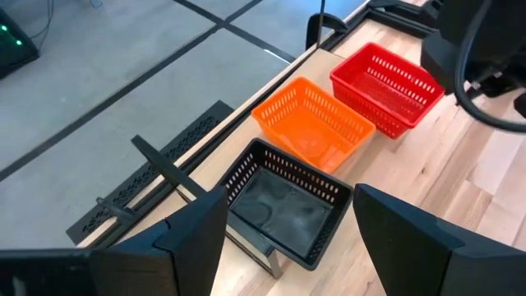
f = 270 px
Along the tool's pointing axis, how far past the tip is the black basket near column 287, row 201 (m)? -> 0.250 meters.
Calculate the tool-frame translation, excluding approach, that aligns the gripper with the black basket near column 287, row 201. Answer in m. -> 0.021 meters to the right, 0.151 meters down.
